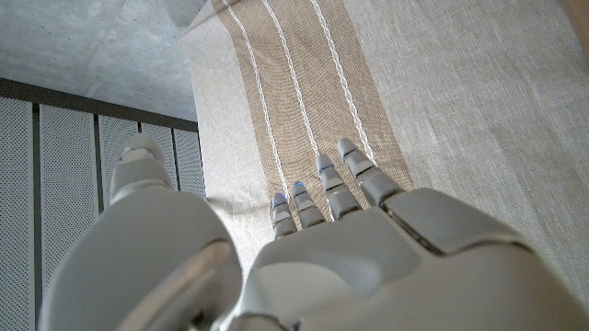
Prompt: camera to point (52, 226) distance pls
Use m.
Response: 0.868 m

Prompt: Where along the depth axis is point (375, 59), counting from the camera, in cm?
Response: 41.3 cm

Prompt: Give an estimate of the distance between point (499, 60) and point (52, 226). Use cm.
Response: 148.3 cm

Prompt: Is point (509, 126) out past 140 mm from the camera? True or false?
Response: true

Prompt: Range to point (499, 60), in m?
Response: 0.319 m

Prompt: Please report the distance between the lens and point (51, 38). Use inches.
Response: 29.3 in

